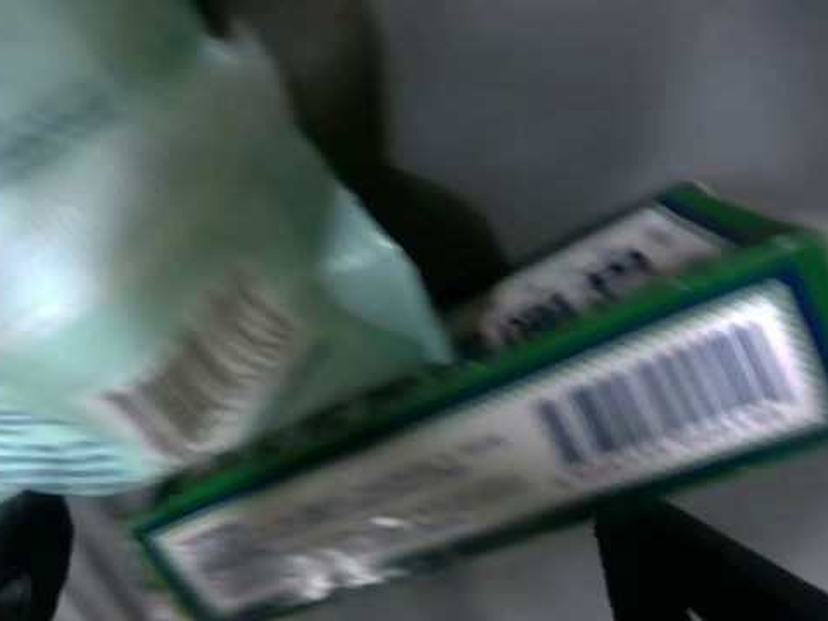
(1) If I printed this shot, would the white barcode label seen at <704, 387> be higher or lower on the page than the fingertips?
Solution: higher
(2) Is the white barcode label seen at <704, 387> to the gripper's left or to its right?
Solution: right
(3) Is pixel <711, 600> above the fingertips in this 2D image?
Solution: no
